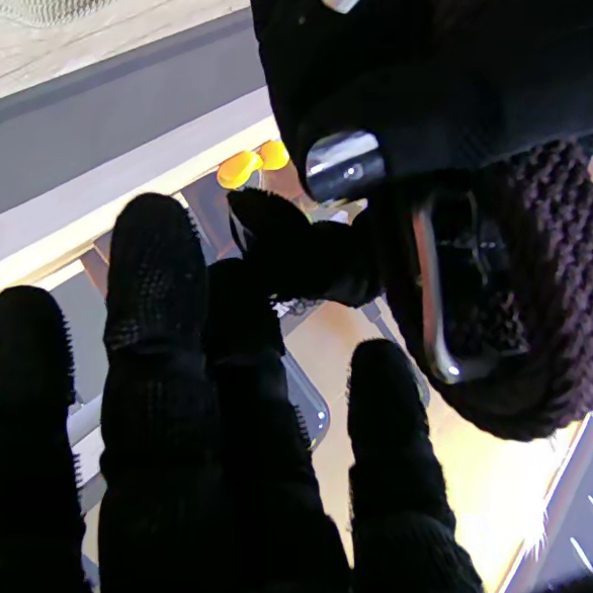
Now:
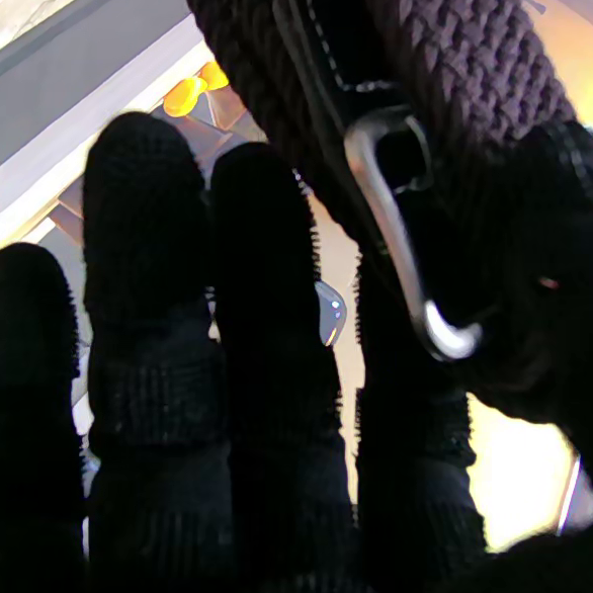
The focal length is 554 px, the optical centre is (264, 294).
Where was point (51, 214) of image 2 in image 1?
[82, 256]
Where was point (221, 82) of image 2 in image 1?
[277, 165]
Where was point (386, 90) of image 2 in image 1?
moved
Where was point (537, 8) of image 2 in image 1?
hidden
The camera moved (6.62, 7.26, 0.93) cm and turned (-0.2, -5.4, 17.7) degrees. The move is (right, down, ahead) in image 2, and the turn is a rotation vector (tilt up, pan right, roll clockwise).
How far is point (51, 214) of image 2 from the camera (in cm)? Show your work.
Match in image 1: (82, 256)
Lens distortion: small
Without the rotation = (82, 256) rotated by (0.2, 5.4, -17.7) degrees = (134, 303)
Parallax in y = 303 − 214 = 89 px
Pixels from centre = 303 − 294 = 9 px
Depth = (focal length × move down − pixels from centre × move ahead) / parallax = (554 × 7.26 − 9 × 0.93) / 89 = (4022.04 − 8.37) / 89 = 4013.67 / 89 = 45.1 cm
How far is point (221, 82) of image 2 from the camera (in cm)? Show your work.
Match in image 1: (277, 165)
Lens distortion: small
Without the rotation = (277, 165) rotated by (0.2, 5.4, -17.7) degrees = (288, 157)
Parallax in y = 157 − 82 = 75 px
Pixels from centre = 157 − 294 = -137 px
Depth = (focal length × move down − pixels from centre × move ahead) / parallax = (554 × 7.26 − (-137) × 0.93) / 75 = (4022.04 − (-127.41)) / 75 = 4149.45 / 75 = 55.3 cm
